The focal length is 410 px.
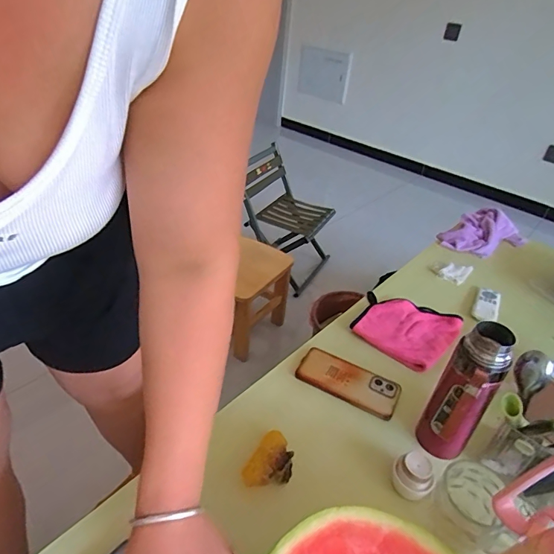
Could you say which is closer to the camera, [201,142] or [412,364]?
[201,142]

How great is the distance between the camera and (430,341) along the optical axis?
0.777 meters

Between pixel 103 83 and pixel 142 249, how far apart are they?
0.153 meters

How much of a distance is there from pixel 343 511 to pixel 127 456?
620 mm

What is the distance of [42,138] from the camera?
259 mm

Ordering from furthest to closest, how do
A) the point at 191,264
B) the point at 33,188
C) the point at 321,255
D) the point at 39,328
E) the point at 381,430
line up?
the point at 321,255
the point at 381,430
the point at 39,328
the point at 191,264
the point at 33,188

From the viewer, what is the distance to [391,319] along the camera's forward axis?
0.814m

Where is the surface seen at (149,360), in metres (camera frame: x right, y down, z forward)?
(-0.114, 0.075, 0.372)

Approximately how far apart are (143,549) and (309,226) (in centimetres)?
142.7

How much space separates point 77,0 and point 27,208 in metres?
0.121

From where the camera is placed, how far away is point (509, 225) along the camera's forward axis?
1158 mm

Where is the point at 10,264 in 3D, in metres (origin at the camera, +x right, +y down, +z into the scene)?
(-0.192, -0.009, 0.298)

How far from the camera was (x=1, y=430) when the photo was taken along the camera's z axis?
1.941 feet

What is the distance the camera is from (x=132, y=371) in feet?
2.227

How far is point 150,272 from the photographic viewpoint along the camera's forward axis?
0.358 meters

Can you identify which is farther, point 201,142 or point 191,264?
point 191,264

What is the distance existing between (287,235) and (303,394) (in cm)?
114.0

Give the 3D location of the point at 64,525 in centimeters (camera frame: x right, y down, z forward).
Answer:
(-50.4, 58.9, 98.5)

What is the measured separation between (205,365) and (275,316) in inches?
43.56

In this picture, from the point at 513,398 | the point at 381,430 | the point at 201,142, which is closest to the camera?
the point at 201,142

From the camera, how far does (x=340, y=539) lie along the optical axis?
1.248 ft

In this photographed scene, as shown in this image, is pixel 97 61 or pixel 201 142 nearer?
pixel 97 61

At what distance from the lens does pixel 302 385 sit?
68.3 cm
